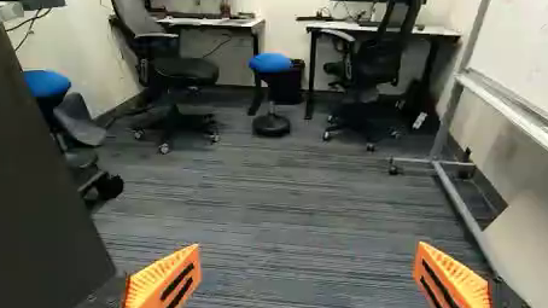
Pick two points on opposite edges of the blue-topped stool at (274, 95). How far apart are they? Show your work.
Actual span ≈ 62.4 cm
Edge pixels: (274, 137), (276, 53)
Span in pixels = √((276 - 274)² + (137 - 53)²) = 84 px
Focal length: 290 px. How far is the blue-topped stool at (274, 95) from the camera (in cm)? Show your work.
Depth = focal length × actual span / span in pixels = 290 × 62.4 / 84 = 215.4 cm
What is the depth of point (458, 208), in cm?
157.0
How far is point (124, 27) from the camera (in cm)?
175.1
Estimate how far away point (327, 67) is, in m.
2.262
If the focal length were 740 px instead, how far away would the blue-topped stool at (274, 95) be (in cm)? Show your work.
Depth = focal length × actual span / span in pixels = 740 × 62.4 / 84 = 549.7 cm
